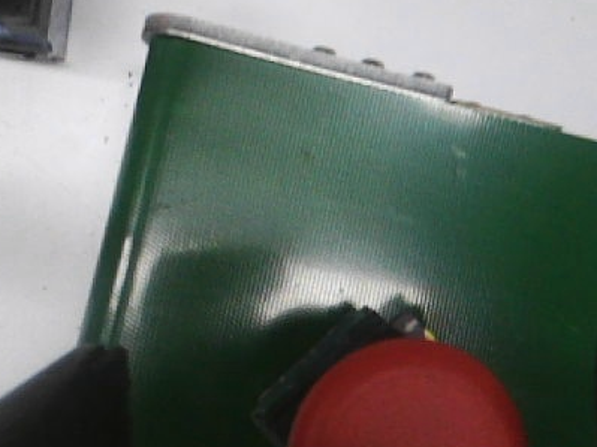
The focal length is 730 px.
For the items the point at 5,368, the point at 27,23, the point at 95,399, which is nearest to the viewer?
the point at 95,399

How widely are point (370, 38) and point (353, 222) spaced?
0.10 meters

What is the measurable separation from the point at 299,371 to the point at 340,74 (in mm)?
76

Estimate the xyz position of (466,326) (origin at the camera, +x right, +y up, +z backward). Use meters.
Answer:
(0.044, -0.027, -0.190)

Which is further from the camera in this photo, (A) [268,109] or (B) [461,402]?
(A) [268,109]

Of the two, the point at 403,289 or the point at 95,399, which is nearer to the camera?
the point at 95,399

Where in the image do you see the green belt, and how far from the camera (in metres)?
[331, 210], 0.189 metres

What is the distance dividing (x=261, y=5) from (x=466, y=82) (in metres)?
0.08

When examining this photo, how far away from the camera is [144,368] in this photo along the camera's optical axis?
18.3 cm

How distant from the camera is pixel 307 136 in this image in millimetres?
190

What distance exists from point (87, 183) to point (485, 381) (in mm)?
174

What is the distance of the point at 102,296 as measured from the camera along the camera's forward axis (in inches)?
7.30

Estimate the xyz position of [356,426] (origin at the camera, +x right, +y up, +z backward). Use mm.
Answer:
(9, -32, -114)

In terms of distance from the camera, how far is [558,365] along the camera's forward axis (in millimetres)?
191

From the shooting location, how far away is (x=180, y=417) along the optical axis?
0.18 metres

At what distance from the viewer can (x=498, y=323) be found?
0.626 feet

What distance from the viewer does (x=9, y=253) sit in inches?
9.81

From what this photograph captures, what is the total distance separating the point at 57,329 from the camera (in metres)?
0.25
